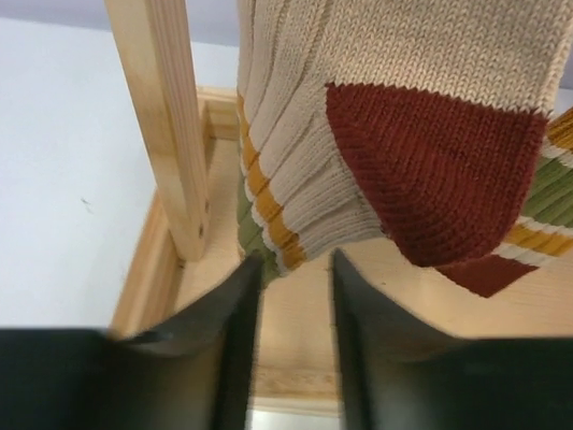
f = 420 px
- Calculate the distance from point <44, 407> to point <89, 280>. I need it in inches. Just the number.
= 11.9
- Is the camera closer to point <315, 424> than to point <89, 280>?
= yep
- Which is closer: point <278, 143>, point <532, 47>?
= point <532, 47>
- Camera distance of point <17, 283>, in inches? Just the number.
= 11.8
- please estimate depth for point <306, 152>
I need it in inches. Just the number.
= 4.4
